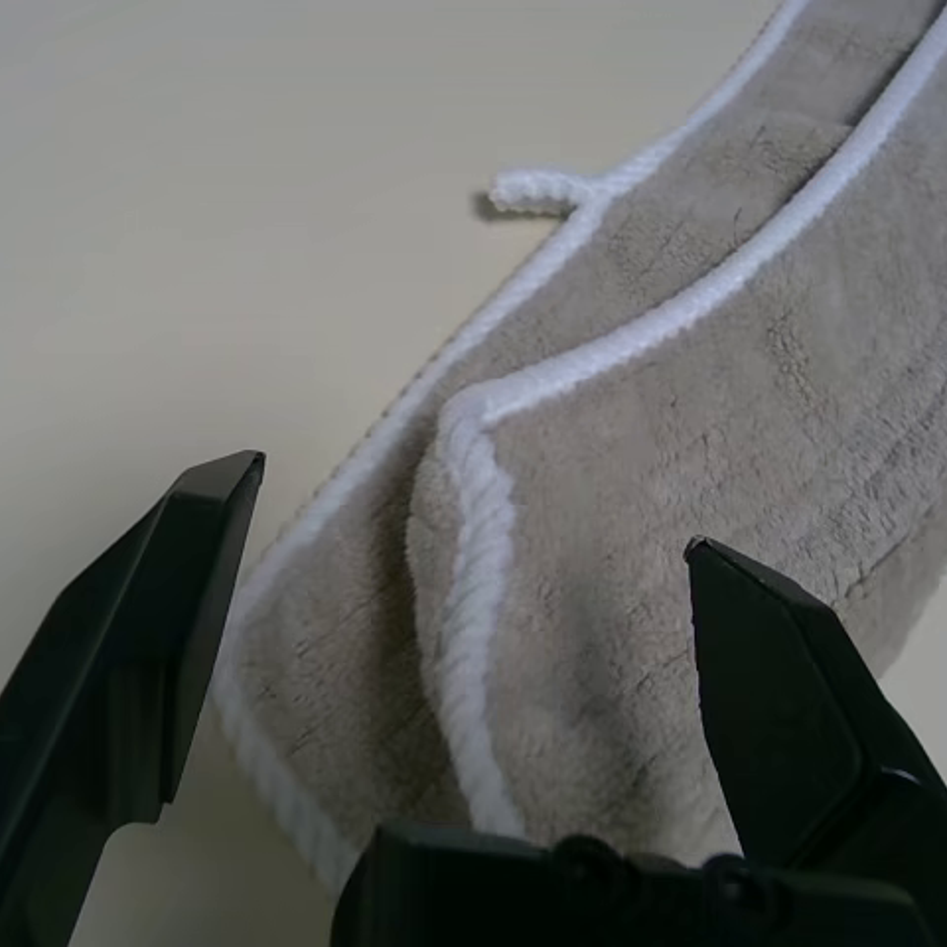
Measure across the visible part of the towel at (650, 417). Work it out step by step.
True size ≈ 13.2 cm
Edges: (482, 311), (927, 593)
Size in the image = √((927 - 482)² + (593 - 311)²) = 527 px
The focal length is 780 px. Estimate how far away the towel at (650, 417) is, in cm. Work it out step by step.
Depth = focal length · true size / size in the image = 780 · 13.2 / 527 = 19.5 cm
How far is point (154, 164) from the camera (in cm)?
21.0
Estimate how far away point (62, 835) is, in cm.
6.8
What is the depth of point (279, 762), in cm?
15.8
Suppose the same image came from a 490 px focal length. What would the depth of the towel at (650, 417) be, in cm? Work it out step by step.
Depth = focal length · true size / size in the image = 490 · 13.2 / 527 = 12.3 cm
